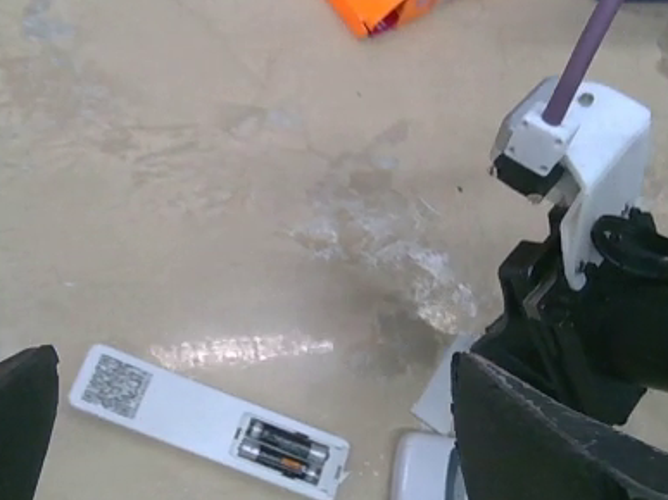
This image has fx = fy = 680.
Prompt: Check: the spot at <144, 30> nearer than 0.64 m to camera? Return JSON.
Response: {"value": true}

Prompt: Check whether the distance from the camera to the spot at <332, 328> is below 0.87 m. Return JSON.
Response: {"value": true}

Prompt: If I'm looking through this camera, how far away is the spot at <151, 350> in m? Return JSON.
Response: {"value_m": 0.369}

